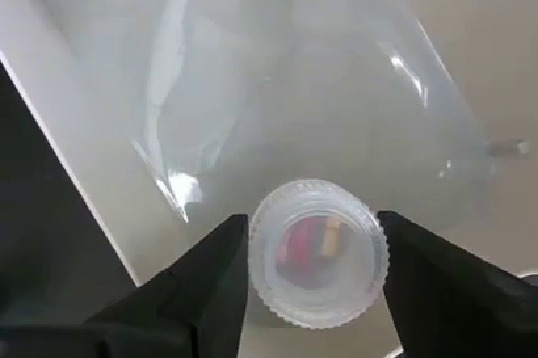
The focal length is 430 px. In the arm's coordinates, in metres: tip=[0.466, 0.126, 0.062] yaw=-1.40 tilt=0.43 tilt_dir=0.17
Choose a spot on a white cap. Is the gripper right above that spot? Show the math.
White cap: pixel (316, 238)
Where the gripper would land: (322, 233)
Gap right in the picture ≈ -0.002 m
Gap up in the picture ≈ 0.000 m
Picture right, in the arm's axes = (cos(yaw), sin(yaw)) = (cos(-1.40), sin(-1.40)) = (0.170, -0.985)
Picture up, in the arm's axes = (-sin(yaw), cos(yaw)) = (0.985, 0.170)
Move = gap right × picture right + gap up × picture up = -0.002 × (0.170, -0.985) + 0.000 × (0.985, 0.170) = (0.000, 0.002) m
New position = tip + move = (0.466, 0.126) + (0.000, 0.002) = (0.466, 0.128) m
Length of the move = √(0.000² + 0.002²) = 0.002 m
Lined up (within 0.02 m)? 0.002 < 0.02, so yes
